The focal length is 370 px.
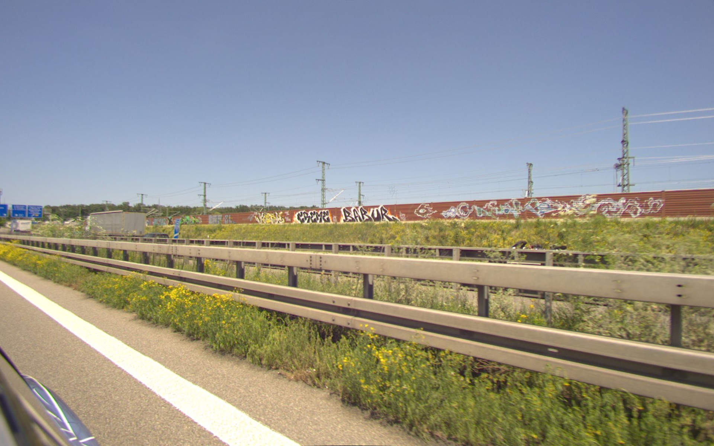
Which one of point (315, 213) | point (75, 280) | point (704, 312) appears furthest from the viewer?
point (315, 213)

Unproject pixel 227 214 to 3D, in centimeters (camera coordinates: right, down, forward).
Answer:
(-2374, -131, 7073)

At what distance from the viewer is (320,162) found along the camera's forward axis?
66.5 metres

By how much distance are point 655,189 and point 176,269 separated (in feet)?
112

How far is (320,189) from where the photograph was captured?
66.9 m

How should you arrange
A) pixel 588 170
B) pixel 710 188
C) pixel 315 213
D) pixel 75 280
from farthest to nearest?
1. pixel 315 213
2. pixel 588 170
3. pixel 710 188
4. pixel 75 280

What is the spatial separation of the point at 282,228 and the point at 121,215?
20416 millimetres

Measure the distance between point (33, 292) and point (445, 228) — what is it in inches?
1332

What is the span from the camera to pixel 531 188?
65193 mm

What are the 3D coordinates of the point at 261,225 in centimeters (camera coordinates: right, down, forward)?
(-1532, 53, 6302)

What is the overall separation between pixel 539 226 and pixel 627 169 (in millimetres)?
13683

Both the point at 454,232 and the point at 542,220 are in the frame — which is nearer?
the point at 542,220

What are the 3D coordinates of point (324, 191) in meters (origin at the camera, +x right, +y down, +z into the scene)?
(-4.77, -5.20, 66.63)

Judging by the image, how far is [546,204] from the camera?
111 ft

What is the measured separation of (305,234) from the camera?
49915 mm

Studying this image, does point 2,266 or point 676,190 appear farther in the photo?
point 676,190

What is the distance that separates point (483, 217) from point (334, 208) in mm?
21206

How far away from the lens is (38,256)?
13675 millimetres

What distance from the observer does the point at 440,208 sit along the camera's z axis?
41.0 metres

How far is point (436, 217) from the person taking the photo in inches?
1624

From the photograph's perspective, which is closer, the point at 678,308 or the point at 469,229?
the point at 678,308

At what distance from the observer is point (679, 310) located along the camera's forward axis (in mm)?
2398

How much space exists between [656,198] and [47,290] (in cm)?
3691
